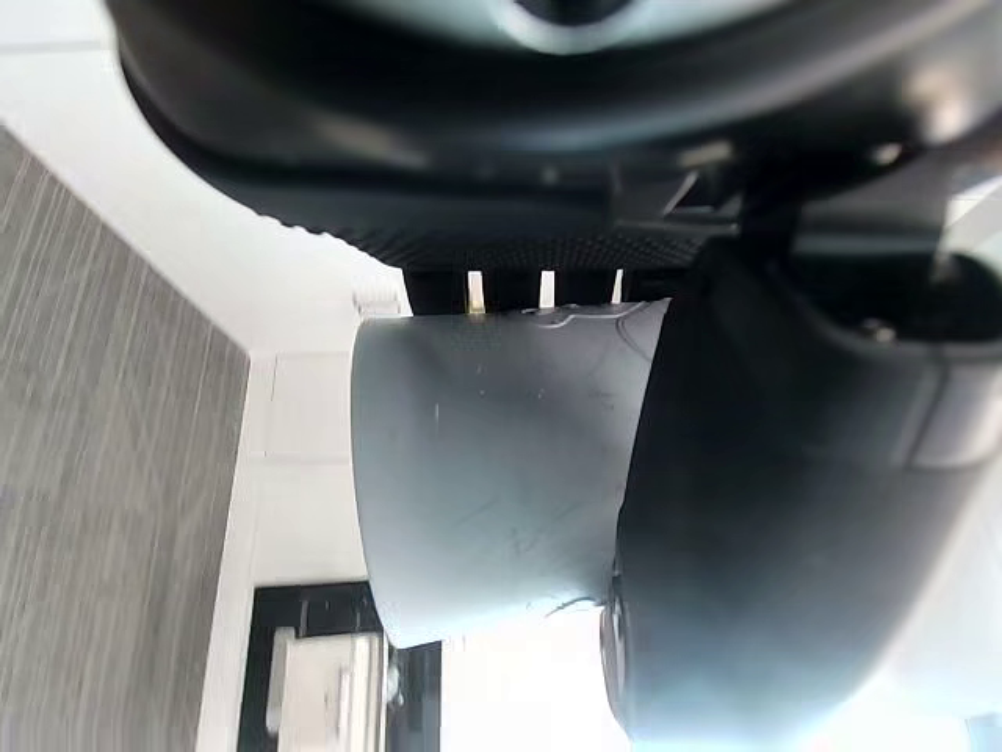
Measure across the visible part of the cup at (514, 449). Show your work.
Physical size ≈ 5.8 cm
Edges: (506, 314), (524, 618)
Size in pixels = √((524 − 506)² + (618 − 314)²) = 305 px
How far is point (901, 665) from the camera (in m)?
0.109
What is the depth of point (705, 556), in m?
0.058
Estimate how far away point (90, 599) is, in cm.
97.2
